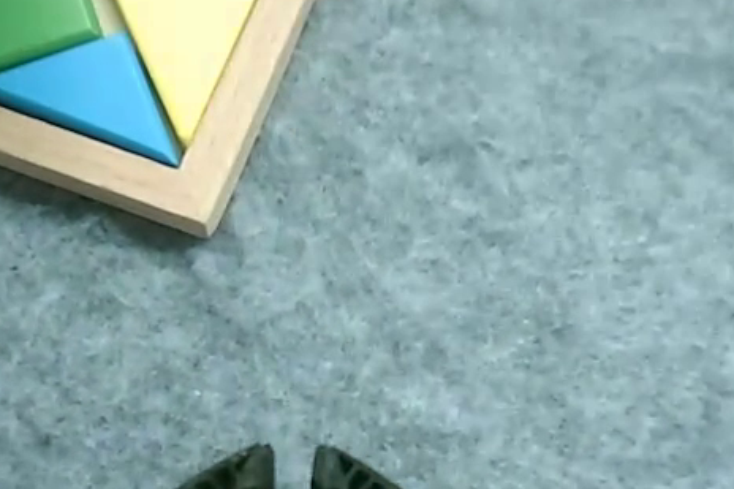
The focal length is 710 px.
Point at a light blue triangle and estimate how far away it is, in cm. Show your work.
Position in the image: (89, 89)
Edge pixels: (74, 130), (106, 38)
Apparent size = sqrt((106 - 74)^2 + (130 - 38)^2) = 97 px
True size ≈ 2.2 cm
Depth = focal length * true size / apparent size = 710 * 2.2 / 97 = 16.1 cm
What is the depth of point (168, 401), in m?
0.14
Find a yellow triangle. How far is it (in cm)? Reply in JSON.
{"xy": [184, 2], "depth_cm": 15.8}
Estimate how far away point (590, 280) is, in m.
0.15
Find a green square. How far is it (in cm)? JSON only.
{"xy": [2, 10], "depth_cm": 15.4}
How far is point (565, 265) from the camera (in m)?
0.15
